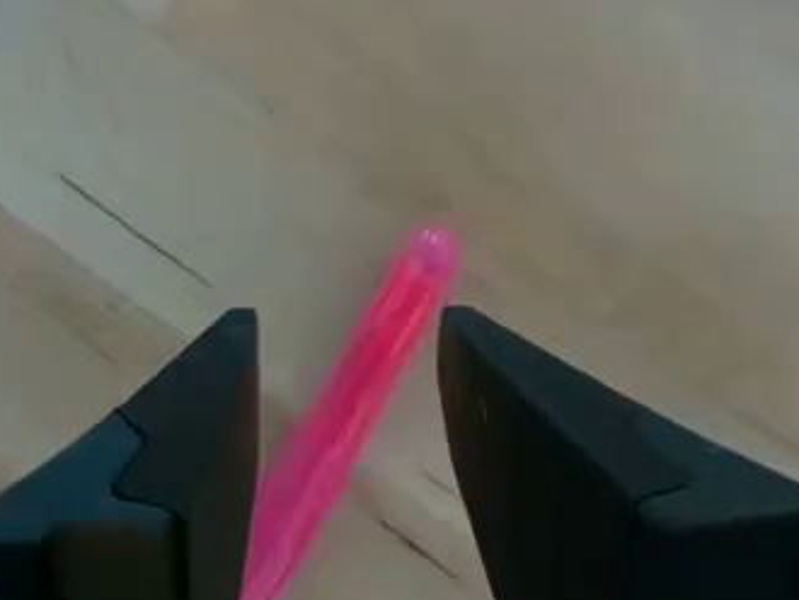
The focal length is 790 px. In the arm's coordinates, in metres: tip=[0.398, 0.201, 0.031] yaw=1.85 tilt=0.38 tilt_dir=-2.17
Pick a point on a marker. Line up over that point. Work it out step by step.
Marker: pixel (354, 400)
Spot straight below the gripper: (394, 302)
Gap right in the picture ~ -0.006 m
Gap up in the picture ~ -0.018 m
Picture right, in the arm's axes = (cos(yaw), sin(yaw)) = (cos(1.85), sin(1.85)) = (-0.276, 0.961)
Picture up, in the arm's axes = (-sin(yaw), cos(yaw)) = (-0.961, -0.276)
Move = gap right * picture right + gap up * picture up = -0.006 * (-0.276, 0.961) + (-0.018) * (-0.961, -0.276) = (0.019, -0.001) m
Target = tip + move = (0.398, 0.201) + (0.019, -0.001) = (0.417, 0.200) m
Length of the move = sqrt(0.019**2 + (-0.001)**2) = 0.019 m
Lined up to begin with (within 0.02 m)? 0.019 < 0.02, so yes
